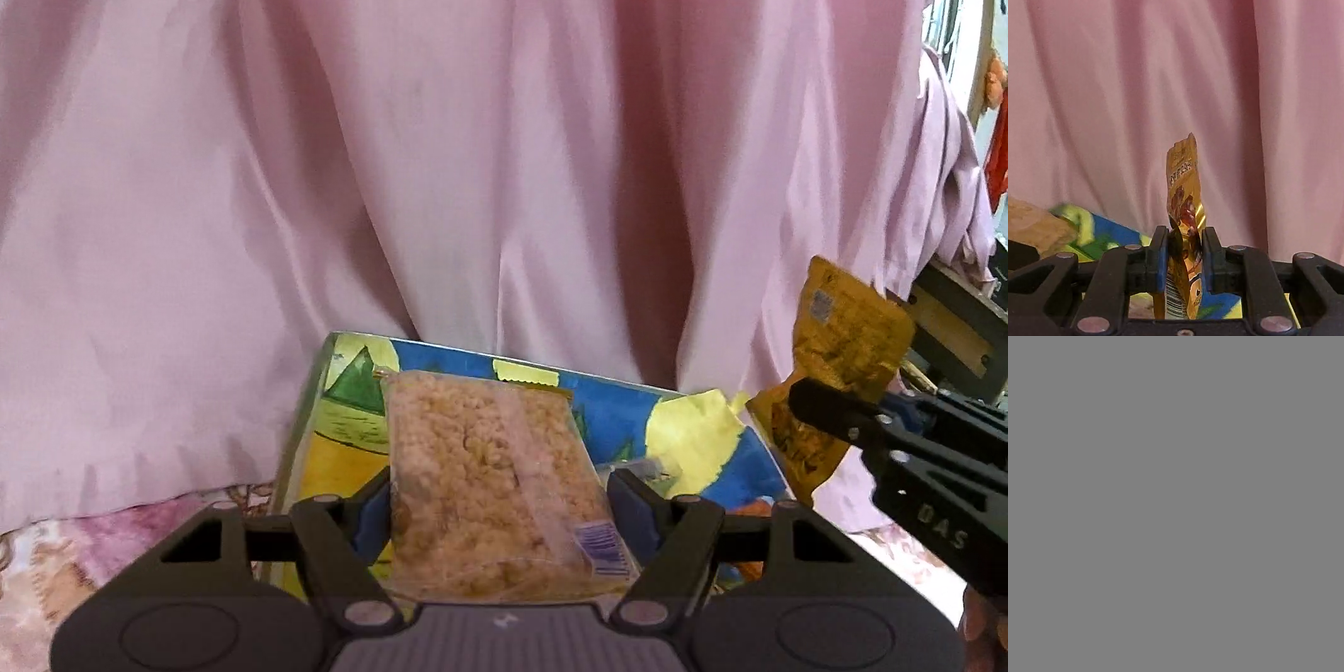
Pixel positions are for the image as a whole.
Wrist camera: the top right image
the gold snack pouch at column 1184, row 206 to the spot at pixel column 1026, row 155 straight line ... 15.8 inches
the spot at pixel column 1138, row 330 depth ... 2.2 inches
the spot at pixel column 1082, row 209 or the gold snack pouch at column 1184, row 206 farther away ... The spot at pixel column 1082, row 209
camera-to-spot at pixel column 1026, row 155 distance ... 17.6 inches
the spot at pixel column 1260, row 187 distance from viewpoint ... 15.4 inches
